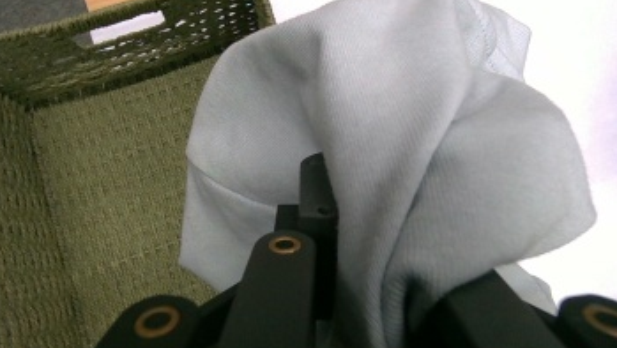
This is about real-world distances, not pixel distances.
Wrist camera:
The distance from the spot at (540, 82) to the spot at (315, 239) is 18 inches.
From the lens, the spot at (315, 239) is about 3 inches away.
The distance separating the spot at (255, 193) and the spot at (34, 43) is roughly 12 inches.
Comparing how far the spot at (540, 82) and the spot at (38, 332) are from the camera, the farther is the spot at (540, 82).
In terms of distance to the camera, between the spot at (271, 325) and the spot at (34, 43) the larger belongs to the spot at (34, 43).
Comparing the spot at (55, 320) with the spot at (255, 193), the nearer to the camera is the spot at (255, 193).
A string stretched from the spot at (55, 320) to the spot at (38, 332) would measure 1 inch.
